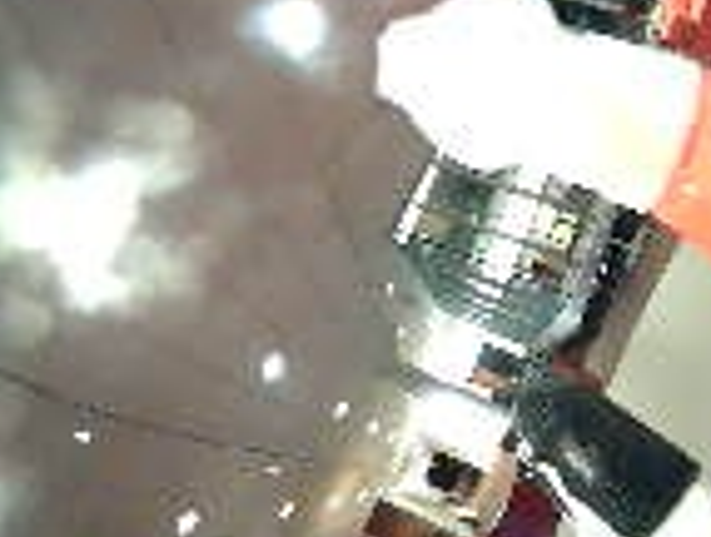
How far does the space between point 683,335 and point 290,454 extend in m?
4.65

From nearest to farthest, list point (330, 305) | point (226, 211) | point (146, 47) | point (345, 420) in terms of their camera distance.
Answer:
1. point (146, 47)
2. point (226, 211)
3. point (330, 305)
4. point (345, 420)

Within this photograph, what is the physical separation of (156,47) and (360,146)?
7.081 feet

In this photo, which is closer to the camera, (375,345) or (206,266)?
(206,266)

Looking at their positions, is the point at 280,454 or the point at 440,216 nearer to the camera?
the point at 280,454

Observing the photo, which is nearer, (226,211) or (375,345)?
(226,211)

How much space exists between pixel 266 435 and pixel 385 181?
3000 millimetres

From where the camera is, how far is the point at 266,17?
2.33 metres

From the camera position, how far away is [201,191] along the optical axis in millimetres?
2515

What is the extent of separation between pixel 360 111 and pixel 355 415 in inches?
157.99

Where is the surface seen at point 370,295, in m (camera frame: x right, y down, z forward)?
(0.173, 0.337, 4.760)

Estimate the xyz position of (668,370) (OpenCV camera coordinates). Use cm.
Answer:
(44.6, 15.4, 42.1)

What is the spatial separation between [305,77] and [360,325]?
2.96 metres

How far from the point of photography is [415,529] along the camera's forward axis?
5080 mm

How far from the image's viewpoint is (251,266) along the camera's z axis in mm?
3096

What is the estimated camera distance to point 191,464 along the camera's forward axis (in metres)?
3.10

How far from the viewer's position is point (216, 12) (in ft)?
6.72

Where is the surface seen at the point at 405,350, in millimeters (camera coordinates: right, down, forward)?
(749, 1299, 5953)

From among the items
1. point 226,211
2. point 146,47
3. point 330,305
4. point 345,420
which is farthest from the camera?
point 345,420

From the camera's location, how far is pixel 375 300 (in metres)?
4.89

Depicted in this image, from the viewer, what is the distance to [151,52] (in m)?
1.87

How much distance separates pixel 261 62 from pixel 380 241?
2533 mm

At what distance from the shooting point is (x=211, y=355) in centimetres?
302.1
